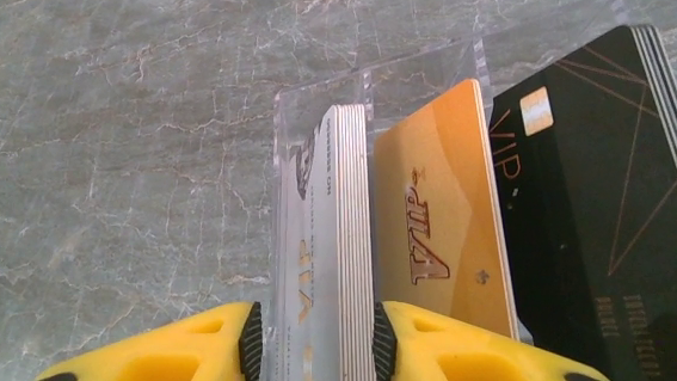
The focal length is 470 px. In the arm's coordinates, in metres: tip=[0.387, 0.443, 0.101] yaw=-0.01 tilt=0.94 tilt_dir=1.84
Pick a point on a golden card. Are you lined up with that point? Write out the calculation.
Golden card: pixel (437, 213)
Going straight down, the gripper lands at: (356, 331)
Offset right in the picture ~ 0.023 m
Offset up in the picture ~ 0.030 m
Picture right, in the arm's axes = (cos(yaw), sin(yaw)) = (cos(-0.01), sin(-0.01)) = (1.000, -0.010)
Picture up, in the arm's axes = (-sin(yaw), cos(yaw)) = (0.010, 1.000)
Move = offset right * picture right + offset up * picture up = 0.023 * (1.000, -0.010) + 0.030 * (0.010, 1.000) = (0.023, 0.030) m
Target = tip + move = (0.387, 0.443) + (0.023, 0.030) = (0.410, 0.473) m
Distance to move = sqrt(0.023**2 + 0.030**2) = 0.038 m
Lined up (within 0.02 m)? 0.038 >= 0.02, so no
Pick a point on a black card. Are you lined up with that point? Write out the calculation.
Black card: pixel (598, 200)
Going straight down, the gripper lands at: (356, 331)
Offset right in the picture ~ 0.059 m
Offset up in the picture ~ 0.026 m
Picture right, in the arm's axes = (cos(yaw), sin(yaw)) = (cos(-0.01), sin(-0.01)) = (1.000, -0.010)
Picture up, in the arm's axes = (-sin(yaw), cos(yaw)) = (0.010, 1.000)
Move = offset right * picture right + offset up * picture up = 0.059 * (1.000, -0.010) + 0.026 * (0.010, 1.000) = (0.059, 0.025) m
Target = tip + move = (0.387, 0.443) + (0.059, 0.025) = (0.446, 0.468) m
Distance to move = sqrt(0.059**2 + 0.025**2) = 0.064 m
Lined up (within 0.02 m)? 0.064 >= 0.02, so no
